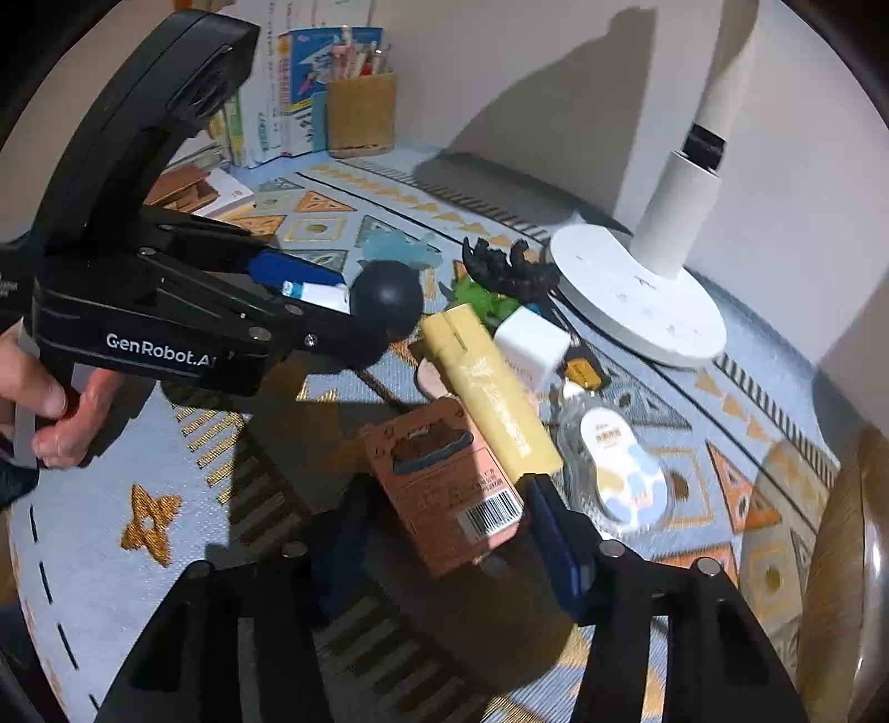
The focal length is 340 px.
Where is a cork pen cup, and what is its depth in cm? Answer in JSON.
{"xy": [361, 115], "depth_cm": 31.9}
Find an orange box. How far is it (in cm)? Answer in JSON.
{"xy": [445, 484], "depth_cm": 10.9}
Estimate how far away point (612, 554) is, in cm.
7.2
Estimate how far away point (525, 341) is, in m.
0.144
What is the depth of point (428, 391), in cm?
14.8
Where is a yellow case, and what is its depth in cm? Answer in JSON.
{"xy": [489, 390], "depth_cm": 12.9}
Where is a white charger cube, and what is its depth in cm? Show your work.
Position in the image: (530, 341)
Edge pixels: (497, 330), (557, 366)
Size in the image = √((557 - 497)² + (366 - 330)²) = 70 px
True size ≈ 3.0 cm
Distance from the camera = focal length × true size / size in the image = 340 × 3.0 / 70 = 14.6 cm
